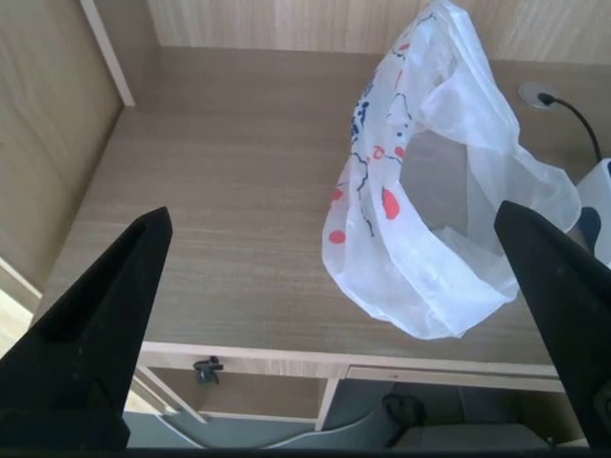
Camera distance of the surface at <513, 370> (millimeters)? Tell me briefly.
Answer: It's about 399 millimetres away.
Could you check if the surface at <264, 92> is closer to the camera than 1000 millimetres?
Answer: yes
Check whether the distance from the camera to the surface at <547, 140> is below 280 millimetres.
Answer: no
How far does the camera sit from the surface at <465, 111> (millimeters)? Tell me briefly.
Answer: Somewhere near 510 millimetres.
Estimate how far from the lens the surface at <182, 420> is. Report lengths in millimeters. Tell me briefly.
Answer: It's 989 millimetres away.
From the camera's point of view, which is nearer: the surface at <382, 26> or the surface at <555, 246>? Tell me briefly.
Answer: The surface at <555, 246> sits closer.
